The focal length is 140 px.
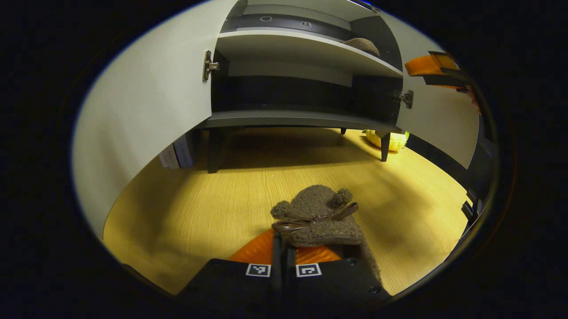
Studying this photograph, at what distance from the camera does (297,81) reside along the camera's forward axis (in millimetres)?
427

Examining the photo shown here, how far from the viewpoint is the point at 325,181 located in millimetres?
269

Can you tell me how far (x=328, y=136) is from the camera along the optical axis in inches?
19.89

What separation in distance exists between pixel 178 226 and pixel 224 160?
0.676ft

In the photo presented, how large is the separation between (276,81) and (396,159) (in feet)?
1.705

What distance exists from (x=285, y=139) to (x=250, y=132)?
0.144 meters

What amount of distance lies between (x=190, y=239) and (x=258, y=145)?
0.324 meters

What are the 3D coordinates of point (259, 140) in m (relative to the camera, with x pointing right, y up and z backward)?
(-0.073, 0.079, -0.434)

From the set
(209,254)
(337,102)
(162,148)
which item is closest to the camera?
(162,148)

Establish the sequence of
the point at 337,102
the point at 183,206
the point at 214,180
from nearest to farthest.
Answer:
the point at 183,206 < the point at 214,180 < the point at 337,102

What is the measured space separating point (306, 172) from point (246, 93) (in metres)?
0.371

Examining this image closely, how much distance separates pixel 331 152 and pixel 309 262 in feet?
1.166

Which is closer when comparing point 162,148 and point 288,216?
point 162,148

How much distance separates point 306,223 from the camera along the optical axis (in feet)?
0.388

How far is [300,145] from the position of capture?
1.363ft

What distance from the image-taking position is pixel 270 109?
30.6 centimetres

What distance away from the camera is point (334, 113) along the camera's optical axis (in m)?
0.328

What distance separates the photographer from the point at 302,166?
1.024 feet

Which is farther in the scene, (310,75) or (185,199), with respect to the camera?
(310,75)

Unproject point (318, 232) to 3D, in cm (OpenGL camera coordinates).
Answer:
(2.8, -6.2, -9.7)

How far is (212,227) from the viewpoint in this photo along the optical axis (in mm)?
158

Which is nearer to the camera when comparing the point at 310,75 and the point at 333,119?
the point at 333,119

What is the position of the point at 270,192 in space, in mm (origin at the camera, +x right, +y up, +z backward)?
(-20, -59, -233)
